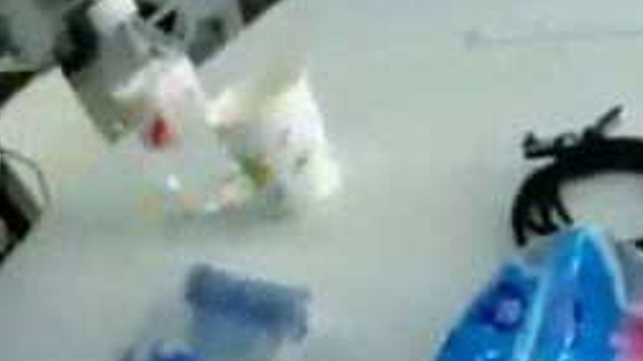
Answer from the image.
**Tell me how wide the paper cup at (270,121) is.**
2.2 inches

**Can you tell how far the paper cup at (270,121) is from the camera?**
11.7 inches

